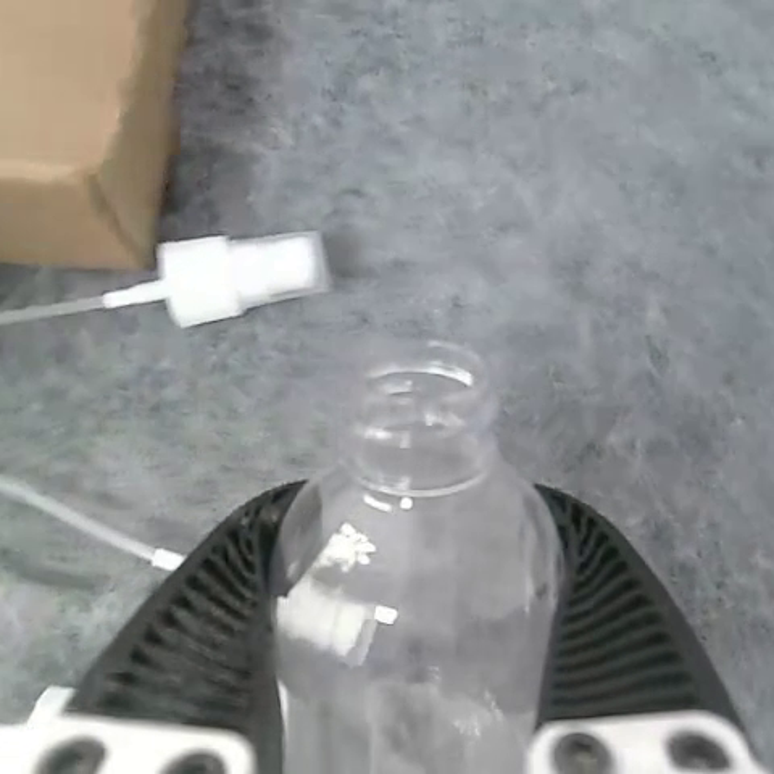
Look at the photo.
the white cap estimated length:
45 mm
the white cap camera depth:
198 mm
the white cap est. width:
19 mm
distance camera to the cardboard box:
165 mm
